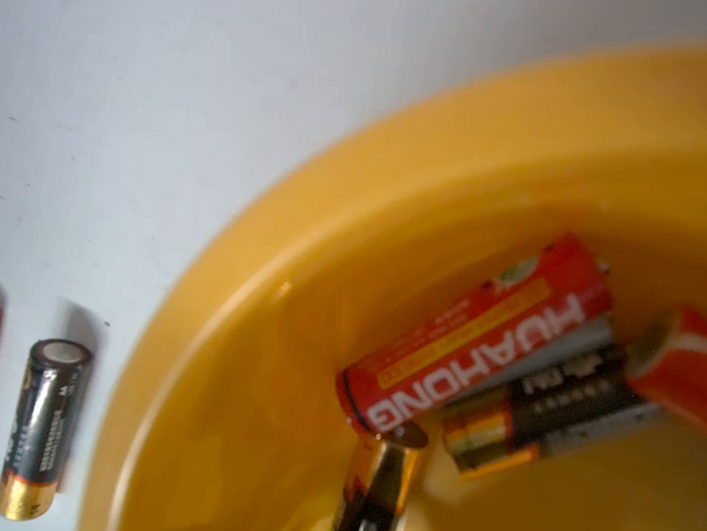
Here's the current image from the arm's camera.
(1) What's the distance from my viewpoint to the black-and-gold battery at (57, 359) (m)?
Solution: about 0.121m
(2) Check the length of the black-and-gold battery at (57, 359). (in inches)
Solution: about 2.0in
